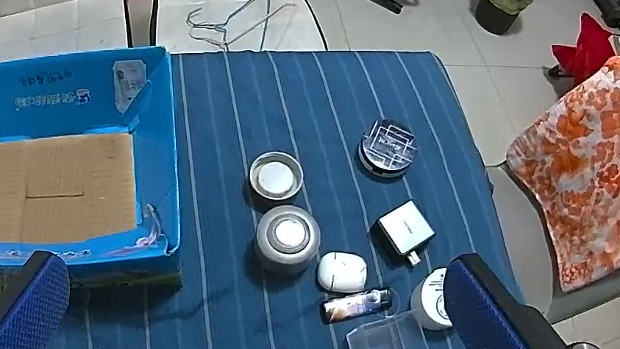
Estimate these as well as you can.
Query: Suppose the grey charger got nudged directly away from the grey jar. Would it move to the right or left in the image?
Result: right
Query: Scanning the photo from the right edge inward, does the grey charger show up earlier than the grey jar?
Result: yes
